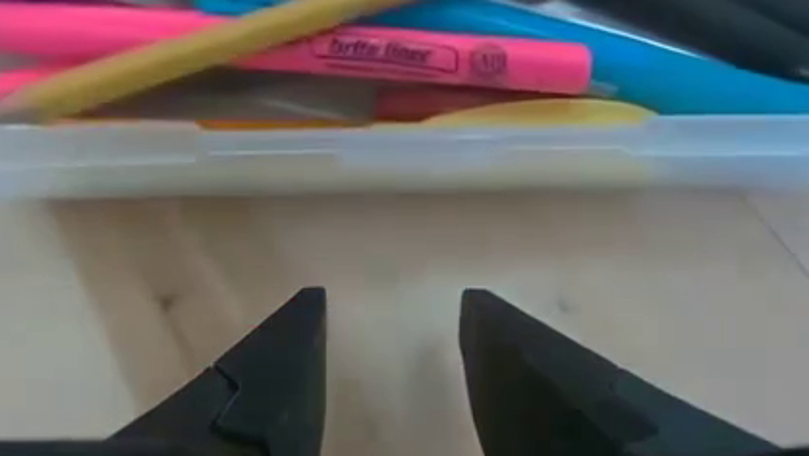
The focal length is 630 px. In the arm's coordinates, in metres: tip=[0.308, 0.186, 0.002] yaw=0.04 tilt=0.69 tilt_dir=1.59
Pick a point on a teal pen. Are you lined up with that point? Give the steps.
Teal pen: at (632, 68)
Where the gripper would land, going straight down: (384, 331)
Offset right in the picture ~ 0.053 m
Offset up in the picture ~ 0.054 m
Picture right, in the arm's axes = (cos(yaw), sin(yaw)) = (cos(0.04), sin(0.04)) = (0.999, 0.040)
Picture up, in the arm's axes = (-sin(yaw), cos(yaw)) = (-0.040, 0.999)
Move = offset right * picture right + offset up * picture up = 0.053 * (0.999, 0.040) + 0.054 * (-0.040, 0.999) = (0.051, 0.056) m
Target = tip + move = (0.308, 0.186) + (0.051, 0.056) = (0.359, 0.242) m
Distance to move = sqrt(0.051**2 + 0.056**2) = 0.076 m
Lined up (within 0.02 m)? 0.076 >= 0.02, so no
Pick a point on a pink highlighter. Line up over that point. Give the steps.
Pink highlighter: at (400, 53)
Where the gripper would land, going straight down: (384, 331)
Offset right in the picture ~ 0.002 m
Offset up in the picture ~ 0.056 m
Picture right, in the arm's axes = (cos(yaw), sin(yaw)) = (cos(0.04), sin(0.04)) = (0.999, 0.040)
Picture up, in the arm's axes = (-sin(yaw), cos(yaw)) = (-0.040, 0.999)
Move = offset right * picture right + offset up * picture up = 0.002 * (0.999, 0.040) + 0.056 * (-0.040, 0.999) = (0.000, 0.056) m
Target = tip + move = (0.308, 0.186) + (0.000, 0.056) = (0.308, 0.242) m
Distance to move = sqrt(0.000**2 + 0.056**2) = 0.056 m
Already lined up (within 0.02 m)? 0.056 >= 0.02, so no
